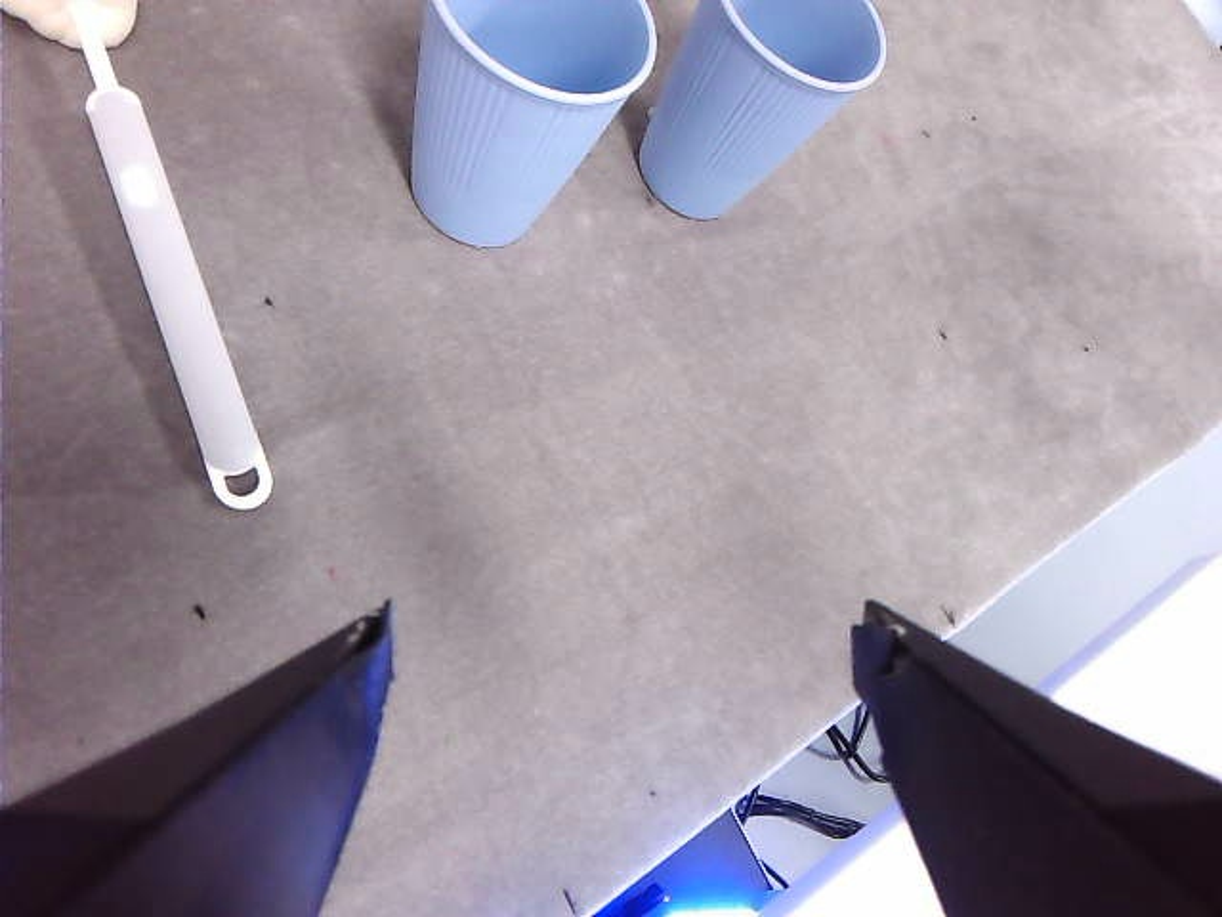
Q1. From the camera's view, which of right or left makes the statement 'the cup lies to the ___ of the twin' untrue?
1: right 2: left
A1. 2

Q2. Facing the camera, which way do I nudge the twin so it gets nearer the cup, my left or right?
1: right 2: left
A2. 2

